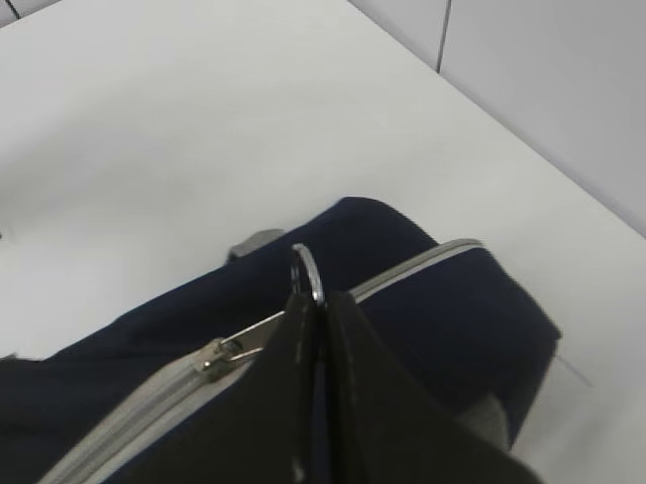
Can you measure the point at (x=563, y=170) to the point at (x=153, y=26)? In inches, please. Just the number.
19.7
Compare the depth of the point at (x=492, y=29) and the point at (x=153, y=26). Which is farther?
point at (x=153, y=26)
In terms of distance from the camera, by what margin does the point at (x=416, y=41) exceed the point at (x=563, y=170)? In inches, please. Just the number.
3.8
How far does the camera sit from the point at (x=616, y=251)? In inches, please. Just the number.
15.9
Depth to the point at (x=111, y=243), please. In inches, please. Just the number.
17.8
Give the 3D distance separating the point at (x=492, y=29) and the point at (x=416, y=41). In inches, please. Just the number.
4.5
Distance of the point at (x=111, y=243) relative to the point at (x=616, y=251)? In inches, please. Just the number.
17.0
